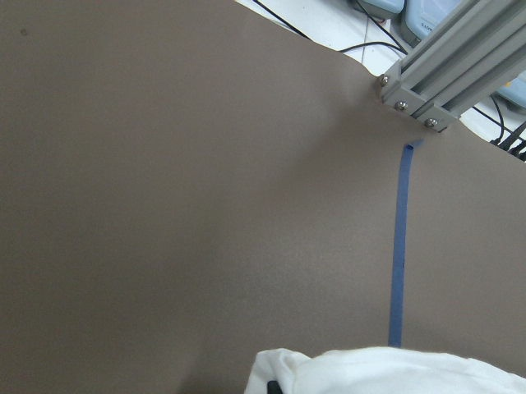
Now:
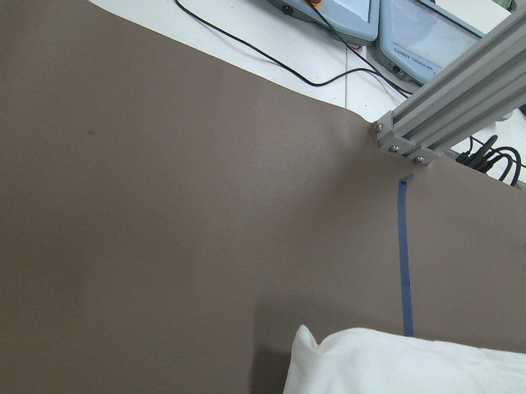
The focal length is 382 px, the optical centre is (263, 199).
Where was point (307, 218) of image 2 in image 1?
[282, 167]
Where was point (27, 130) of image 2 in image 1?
out of view
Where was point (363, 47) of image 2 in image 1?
[387, 20]
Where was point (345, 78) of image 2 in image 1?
[363, 50]
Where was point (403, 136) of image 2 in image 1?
[412, 89]
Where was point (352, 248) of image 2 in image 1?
[334, 208]
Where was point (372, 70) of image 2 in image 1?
[395, 45]
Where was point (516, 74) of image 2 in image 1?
out of view
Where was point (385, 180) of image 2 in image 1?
[386, 141]
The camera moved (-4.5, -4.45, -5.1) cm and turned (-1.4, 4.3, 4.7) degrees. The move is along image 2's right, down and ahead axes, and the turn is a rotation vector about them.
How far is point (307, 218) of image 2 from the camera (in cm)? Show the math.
Same point in image 1: (282, 167)
Lens distortion: small
Without the rotation = (282, 167) rotated by (1.4, -4.3, -4.7) degrees = (250, 157)
Shift in y = 157 - 218 = -61 px
Pixels from centre = 157 - 199 = -42 px
Depth = (focal length * move down - pixels from centre * move ahead) / shift = (382 * (-4.45) - (-42) * (-5.1)) / (-61) = (-1699.9 - 214.2) / (-61) = -1914.1 / (-61) = 31.4 cm
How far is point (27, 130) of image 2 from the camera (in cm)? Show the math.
Same point in image 1: out of view, so can't triangulate
Estimated depth ≈ 24.3 cm
